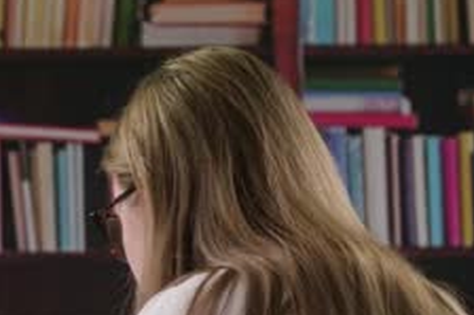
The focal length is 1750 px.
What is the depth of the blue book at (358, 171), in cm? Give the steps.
Opposite edges: (355, 132), (360, 217)
Physical size ≈ 19.4 cm
Size in pixels = √((360 − 355)² + (217 − 132)²) = 85 px
Depth = focal length × physical size / size in pixels = 1750 × 19.4 / 85 = 399.4 cm
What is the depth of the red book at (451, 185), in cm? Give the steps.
Opposite edges: (449, 136), (453, 247)
Physical size ≈ 25.2 cm
Size in pixels = √((453 − 449)² + (247 − 136)²) = 111 px
Depth = focal length × physical size / size in pixels = 1750 × 25.2 / 111 = 397.3 cm
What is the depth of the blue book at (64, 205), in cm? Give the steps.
Opposite edges: (63, 146), (64, 252)
Physical size ≈ 23.7 cm
Size in pixels = √((64 − 63)² + (252 − 146)²) = 106 px
Depth = focal length × physical size / size in pixels = 1750 × 23.7 / 106 = 391.3 cm
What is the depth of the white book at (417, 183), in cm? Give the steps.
Opposite edges: (417, 134), (421, 247)
Physical size ≈ 25.6 cm
Size in pixels = √((421 − 417)² + (247 − 134)²) = 113 px
Depth = focal length × physical size / size in pixels = 1750 × 25.6 / 113 = 396.5 cm
